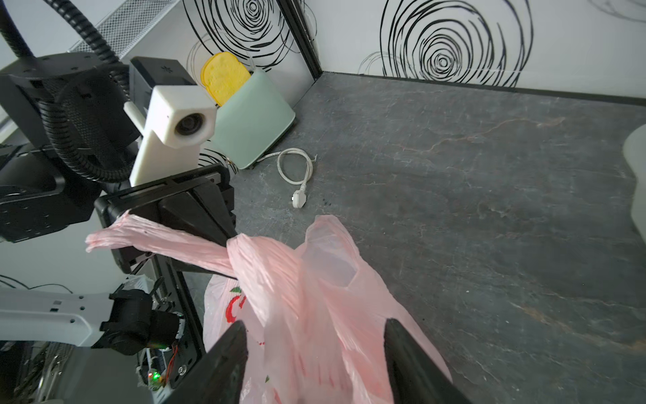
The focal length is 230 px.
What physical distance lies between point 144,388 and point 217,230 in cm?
51.2

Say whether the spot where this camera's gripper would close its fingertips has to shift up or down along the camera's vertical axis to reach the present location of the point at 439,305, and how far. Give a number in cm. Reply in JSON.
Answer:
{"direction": "down", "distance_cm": 8.2}

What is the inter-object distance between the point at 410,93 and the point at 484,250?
369mm

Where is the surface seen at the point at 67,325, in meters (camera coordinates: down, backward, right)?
(0.171, -0.333, -0.369)

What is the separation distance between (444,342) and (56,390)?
36.05 inches

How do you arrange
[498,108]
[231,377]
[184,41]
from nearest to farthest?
[231,377] < [498,108] < [184,41]

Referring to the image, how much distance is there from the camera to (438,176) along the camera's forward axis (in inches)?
15.67

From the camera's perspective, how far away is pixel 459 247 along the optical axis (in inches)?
12.99

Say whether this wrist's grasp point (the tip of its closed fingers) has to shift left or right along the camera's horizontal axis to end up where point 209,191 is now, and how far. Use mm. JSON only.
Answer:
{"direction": "left", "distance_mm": 89}

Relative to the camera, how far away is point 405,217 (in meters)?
0.389

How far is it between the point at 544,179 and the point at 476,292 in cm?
18.5

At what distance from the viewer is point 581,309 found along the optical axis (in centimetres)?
24.8

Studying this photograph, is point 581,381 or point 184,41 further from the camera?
point 184,41

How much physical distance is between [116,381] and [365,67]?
3.161ft

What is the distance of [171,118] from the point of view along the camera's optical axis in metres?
0.132

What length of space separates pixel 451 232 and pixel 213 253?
13.35 inches

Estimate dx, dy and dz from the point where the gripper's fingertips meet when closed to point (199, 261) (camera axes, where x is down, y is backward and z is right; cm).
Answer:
(-1.6, -4.7, -7.4)

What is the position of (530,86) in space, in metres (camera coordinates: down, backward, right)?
(-0.201, -0.422, 0.401)

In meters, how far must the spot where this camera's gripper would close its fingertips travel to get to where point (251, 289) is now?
0.048

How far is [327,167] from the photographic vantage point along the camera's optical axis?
20.99 inches

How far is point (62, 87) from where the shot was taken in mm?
156

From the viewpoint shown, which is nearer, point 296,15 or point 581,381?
point 581,381

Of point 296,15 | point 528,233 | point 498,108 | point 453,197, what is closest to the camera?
point 528,233

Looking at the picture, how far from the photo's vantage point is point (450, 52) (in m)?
0.484

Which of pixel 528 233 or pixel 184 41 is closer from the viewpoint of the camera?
pixel 528 233

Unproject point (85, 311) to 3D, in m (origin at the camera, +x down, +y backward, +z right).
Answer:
(0.162, -0.354, -0.362)

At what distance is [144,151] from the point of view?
0.153 metres
